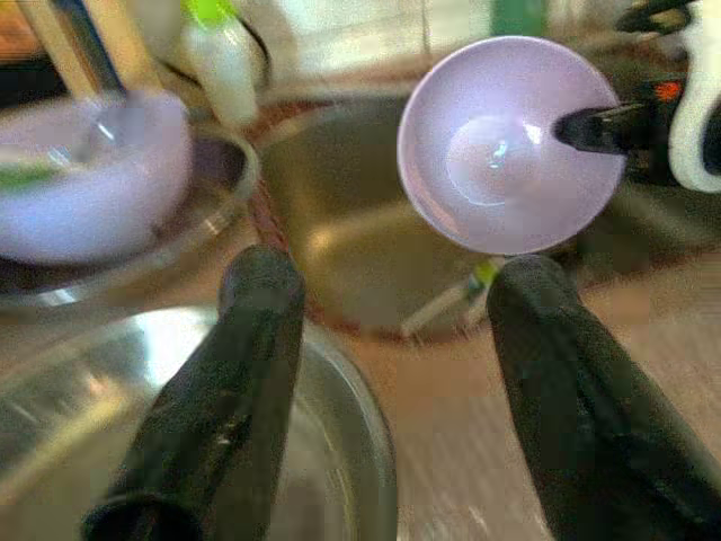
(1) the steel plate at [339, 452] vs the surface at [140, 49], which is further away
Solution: The surface at [140, 49].
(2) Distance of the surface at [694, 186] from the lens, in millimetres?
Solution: Around 211 mm.
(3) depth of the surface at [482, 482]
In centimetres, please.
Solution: Around 14.4 cm.
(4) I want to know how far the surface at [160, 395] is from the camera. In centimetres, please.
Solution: Around 6.5 cm.
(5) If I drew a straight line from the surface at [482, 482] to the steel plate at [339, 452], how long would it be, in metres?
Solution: Around 0.048 m.
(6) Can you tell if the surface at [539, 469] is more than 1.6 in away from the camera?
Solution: Yes.
